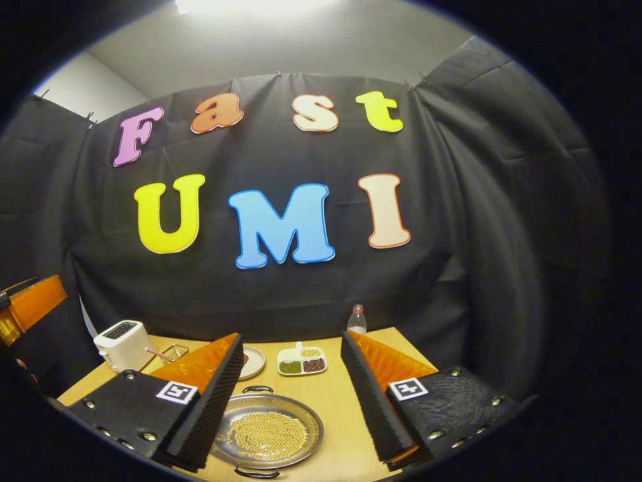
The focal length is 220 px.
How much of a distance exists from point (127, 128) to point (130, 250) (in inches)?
27.24

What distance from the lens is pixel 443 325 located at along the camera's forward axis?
28.78 inches

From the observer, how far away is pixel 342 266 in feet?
2.405

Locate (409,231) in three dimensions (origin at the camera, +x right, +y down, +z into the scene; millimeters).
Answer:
(329, -41, 750)

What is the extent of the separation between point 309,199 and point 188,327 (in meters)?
0.738

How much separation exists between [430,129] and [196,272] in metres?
1.126

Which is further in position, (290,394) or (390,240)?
(390,240)

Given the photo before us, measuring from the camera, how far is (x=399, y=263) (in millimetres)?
756

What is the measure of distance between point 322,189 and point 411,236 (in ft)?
1.240

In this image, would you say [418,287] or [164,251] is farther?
[418,287]

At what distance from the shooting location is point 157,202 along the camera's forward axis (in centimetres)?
62.3

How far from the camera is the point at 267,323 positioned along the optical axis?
719mm

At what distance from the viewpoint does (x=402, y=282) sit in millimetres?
760

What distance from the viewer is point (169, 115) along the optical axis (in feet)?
1.970

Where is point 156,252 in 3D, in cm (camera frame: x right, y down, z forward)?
(-60.9, 4.7, 63.4)

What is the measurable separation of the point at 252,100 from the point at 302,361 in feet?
3.624

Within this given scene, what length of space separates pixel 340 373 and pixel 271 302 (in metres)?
0.364

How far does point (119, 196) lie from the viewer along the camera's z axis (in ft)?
1.931

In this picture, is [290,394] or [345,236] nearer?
[290,394]

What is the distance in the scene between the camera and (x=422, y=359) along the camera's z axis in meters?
0.538

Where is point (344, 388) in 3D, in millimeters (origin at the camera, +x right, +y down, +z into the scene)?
(85, 458, 464)
